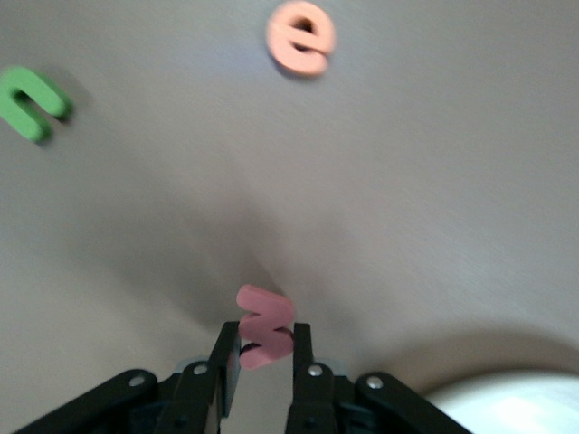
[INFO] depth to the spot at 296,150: 6.1 inches
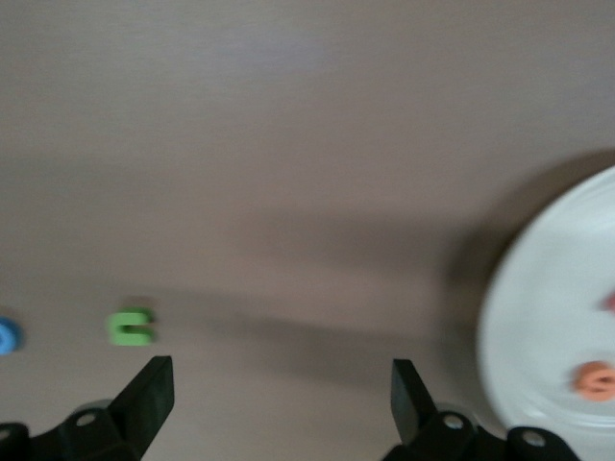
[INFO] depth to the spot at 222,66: 7.9 inches
